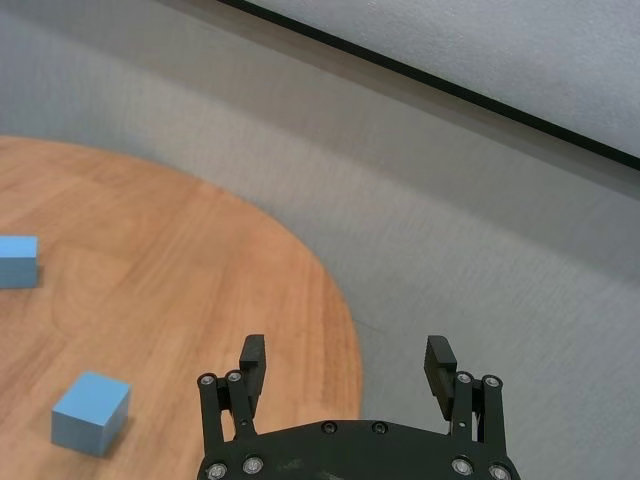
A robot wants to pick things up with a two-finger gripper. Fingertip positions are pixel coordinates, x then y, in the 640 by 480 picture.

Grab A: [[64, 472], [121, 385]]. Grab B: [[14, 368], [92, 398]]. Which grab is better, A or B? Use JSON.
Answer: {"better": "A", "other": "finger_hits_object"}

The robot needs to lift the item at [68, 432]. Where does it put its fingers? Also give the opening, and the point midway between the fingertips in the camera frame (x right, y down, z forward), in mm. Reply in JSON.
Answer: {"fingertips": [[49, 407], [134, 436]], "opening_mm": 52, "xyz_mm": [-135, 107, 232]}

